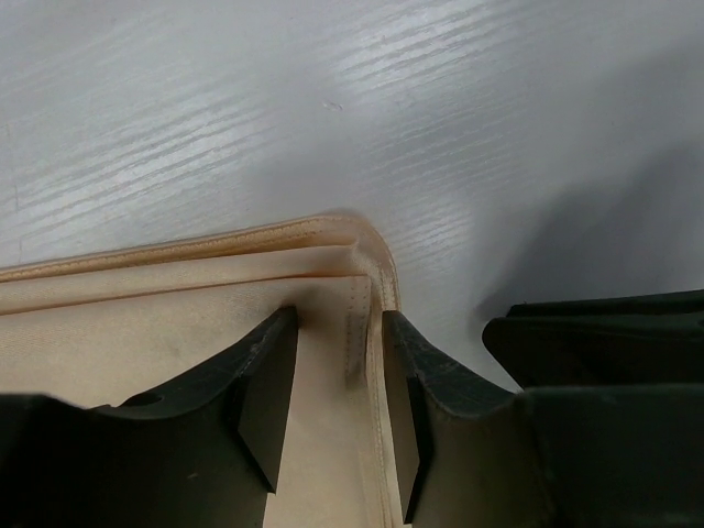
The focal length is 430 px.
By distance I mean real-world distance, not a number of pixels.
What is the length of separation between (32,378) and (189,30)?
14.3 centimetres

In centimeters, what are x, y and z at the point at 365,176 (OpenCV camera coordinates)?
(0.4, -3.3, 15.4)

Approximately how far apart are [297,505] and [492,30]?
21.1 cm

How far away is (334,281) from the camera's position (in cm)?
15.3

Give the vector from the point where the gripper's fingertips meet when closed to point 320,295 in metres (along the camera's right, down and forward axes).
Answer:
(-0.007, -0.007, 0.006)

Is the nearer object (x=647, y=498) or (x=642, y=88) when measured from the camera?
(x=647, y=498)

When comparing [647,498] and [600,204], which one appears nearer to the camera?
[647,498]

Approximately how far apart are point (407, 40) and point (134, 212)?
0.362 feet

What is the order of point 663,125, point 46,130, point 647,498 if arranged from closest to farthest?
point 647,498 < point 46,130 < point 663,125

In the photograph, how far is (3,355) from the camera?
16.3cm

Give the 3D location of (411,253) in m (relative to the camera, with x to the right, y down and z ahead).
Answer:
(0.022, -0.006, 0.166)

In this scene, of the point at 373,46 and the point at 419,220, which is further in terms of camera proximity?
the point at 419,220

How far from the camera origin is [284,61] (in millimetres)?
139

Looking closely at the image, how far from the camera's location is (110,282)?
155mm

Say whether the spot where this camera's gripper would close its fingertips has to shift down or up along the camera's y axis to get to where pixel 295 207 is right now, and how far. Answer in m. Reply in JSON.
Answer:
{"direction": "up", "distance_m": 0.039}

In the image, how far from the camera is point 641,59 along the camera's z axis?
150mm

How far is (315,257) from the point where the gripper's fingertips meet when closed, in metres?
0.02

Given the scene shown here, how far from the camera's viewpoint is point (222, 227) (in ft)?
0.51

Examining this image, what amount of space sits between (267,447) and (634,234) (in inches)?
6.36

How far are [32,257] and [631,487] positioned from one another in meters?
0.18

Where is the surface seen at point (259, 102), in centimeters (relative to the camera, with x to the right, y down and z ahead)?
(-3.2, -5.6, 14.2)

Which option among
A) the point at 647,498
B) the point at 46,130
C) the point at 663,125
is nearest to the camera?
the point at 647,498

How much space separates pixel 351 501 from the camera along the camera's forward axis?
0.20 metres

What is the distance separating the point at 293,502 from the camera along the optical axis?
0.20 meters

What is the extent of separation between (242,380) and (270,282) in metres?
0.07

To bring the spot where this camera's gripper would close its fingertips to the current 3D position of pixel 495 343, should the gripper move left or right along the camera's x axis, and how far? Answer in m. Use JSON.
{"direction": "right", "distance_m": 0.058}

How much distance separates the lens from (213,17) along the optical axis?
13.3 centimetres
